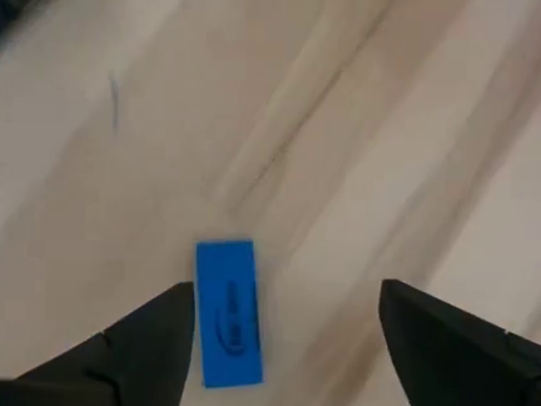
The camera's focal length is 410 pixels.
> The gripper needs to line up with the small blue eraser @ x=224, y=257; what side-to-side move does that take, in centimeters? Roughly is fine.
2 cm to the left
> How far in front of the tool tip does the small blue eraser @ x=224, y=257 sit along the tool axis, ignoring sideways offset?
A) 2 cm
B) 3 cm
B
